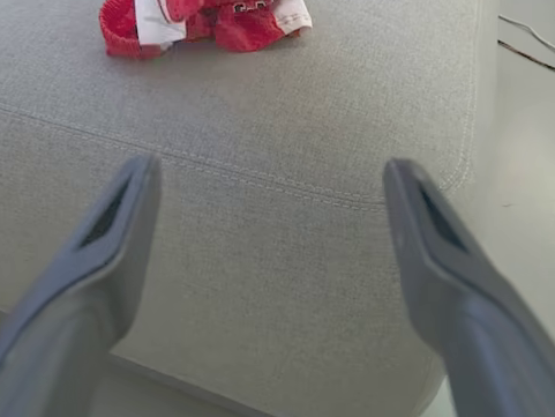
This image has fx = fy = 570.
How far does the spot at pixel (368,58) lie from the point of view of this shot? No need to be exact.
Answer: Close to 45 cm.
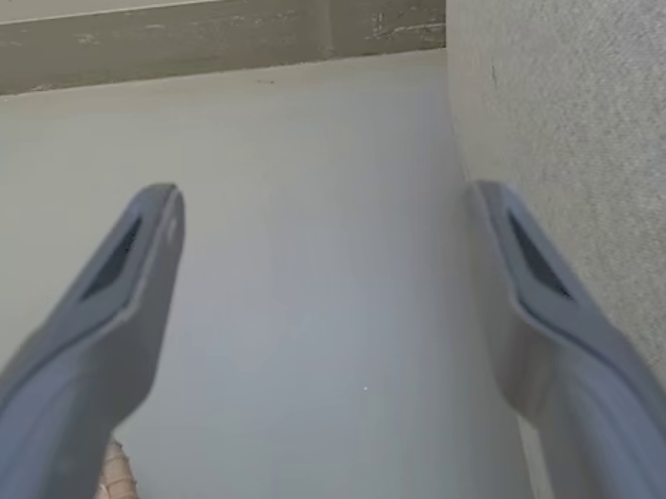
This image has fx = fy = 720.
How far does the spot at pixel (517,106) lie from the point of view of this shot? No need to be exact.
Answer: Close to 23 cm.
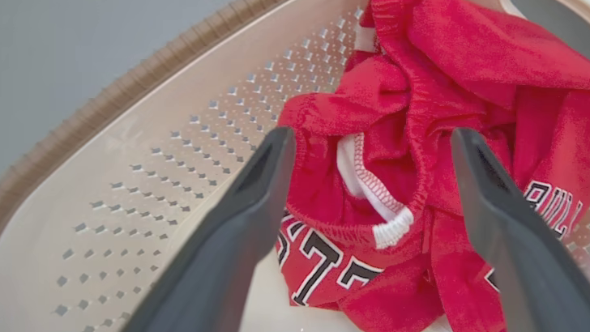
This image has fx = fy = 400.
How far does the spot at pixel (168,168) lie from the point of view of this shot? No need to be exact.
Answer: Close to 24 cm.
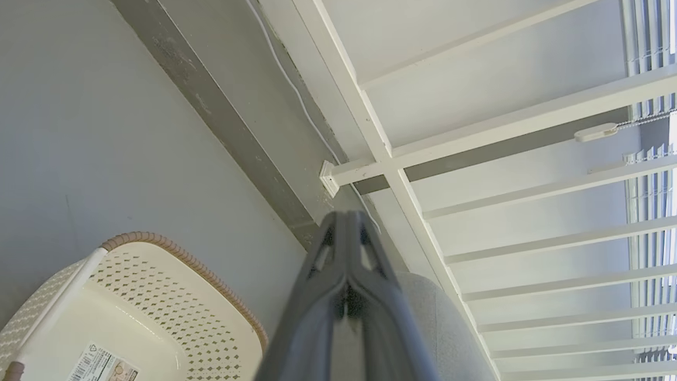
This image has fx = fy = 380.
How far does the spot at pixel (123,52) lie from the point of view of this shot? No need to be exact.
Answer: Close to 58 cm.
